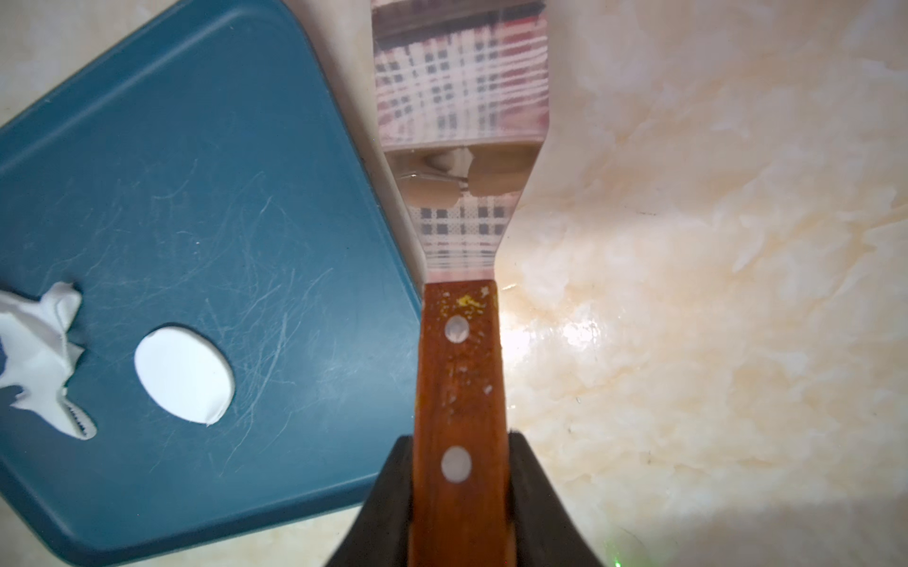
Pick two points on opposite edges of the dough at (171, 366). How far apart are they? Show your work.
True size ≈ 6.7 cm
Edge pixels: (137, 346), (231, 401)
Size in pixels = √((231 - 137)² + (401 - 346)²) = 109 px
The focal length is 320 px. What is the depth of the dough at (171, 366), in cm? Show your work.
Depth = focal length × true size / size in pixels = 320 × 6.7 / 109 = 19.7 cm
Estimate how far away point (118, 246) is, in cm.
18.9
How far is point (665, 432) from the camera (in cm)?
19.1
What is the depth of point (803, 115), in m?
0.144
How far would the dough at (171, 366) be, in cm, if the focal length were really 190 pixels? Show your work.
Depth = focal length × true size / size in pixels = 190 × 6.7 / 109 = 11.7 cm
